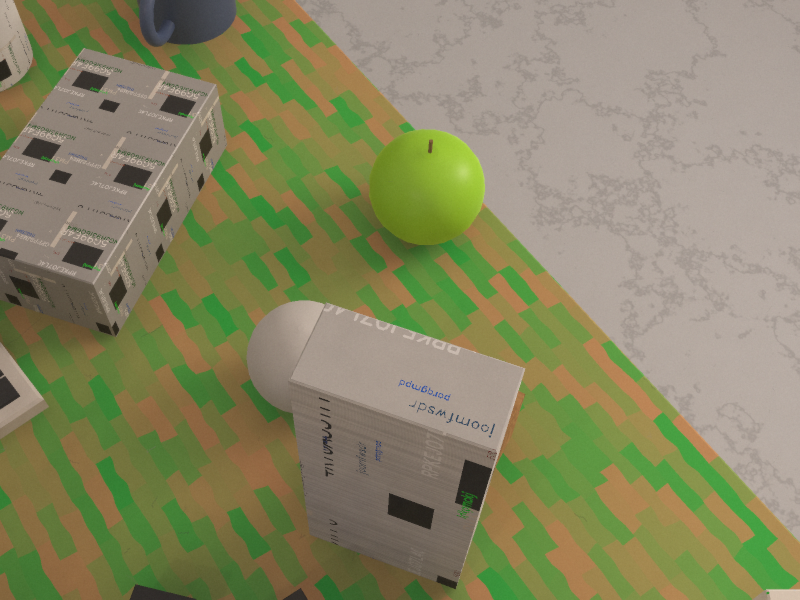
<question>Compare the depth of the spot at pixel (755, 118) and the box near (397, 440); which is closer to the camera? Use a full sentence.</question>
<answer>In the depth comparison of the spot at pixel (755, 118) and the box near (397, 440), the closer one is the box near (397, 440).</answer>
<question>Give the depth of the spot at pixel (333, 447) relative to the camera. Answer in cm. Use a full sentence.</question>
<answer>The spot at pixel (333, 447) sits 41.6 centimeters from the camera.</answer>
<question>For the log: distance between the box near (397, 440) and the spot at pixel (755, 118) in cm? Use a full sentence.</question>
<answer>Taking depth into account, the box near (397, 440) and the spot at pixel (755, 118) are 160.0 centimeters apart.</answer>
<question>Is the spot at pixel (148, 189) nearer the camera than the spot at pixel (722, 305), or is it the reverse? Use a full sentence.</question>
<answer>Of the spot at pixel (722, 305) and the spot at pixel (148, 189), the one nearer the lens is the spot at pixel (148, 189).</answer>
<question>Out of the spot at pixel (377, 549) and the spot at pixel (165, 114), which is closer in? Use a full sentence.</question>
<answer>For the spot at pixel (377, 549) versus the spot at pixel (165, 114), closer to the camera is the spot at pixel (377, 549).</answer>
